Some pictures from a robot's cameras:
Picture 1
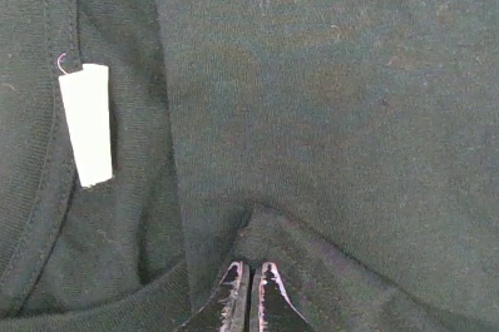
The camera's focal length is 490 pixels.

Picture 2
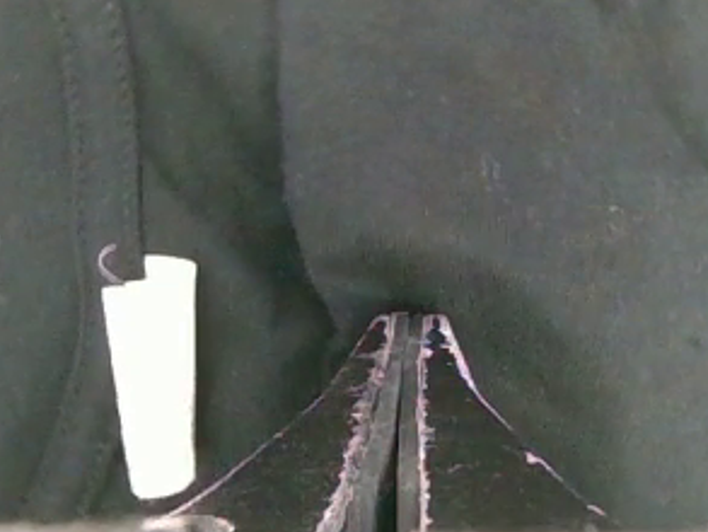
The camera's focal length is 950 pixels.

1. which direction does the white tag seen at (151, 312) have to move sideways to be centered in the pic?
Right.
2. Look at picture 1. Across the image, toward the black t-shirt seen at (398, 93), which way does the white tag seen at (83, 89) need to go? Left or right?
Right.
